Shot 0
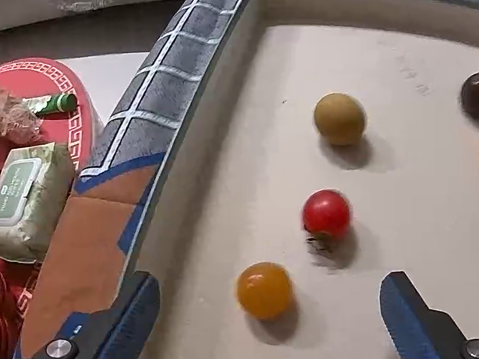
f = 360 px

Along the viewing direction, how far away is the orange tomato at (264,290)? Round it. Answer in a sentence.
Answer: It's roughly 13 centimeters from the lens.
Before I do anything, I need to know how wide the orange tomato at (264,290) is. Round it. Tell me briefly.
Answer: Something like 2 centimeters.
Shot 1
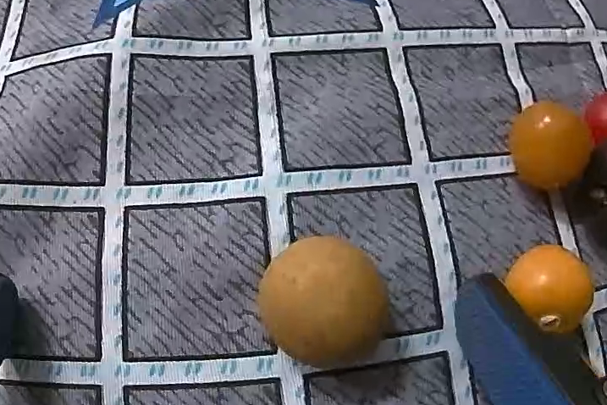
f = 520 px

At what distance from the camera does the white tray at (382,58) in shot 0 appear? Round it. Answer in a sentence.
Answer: That's 23 centimeters.
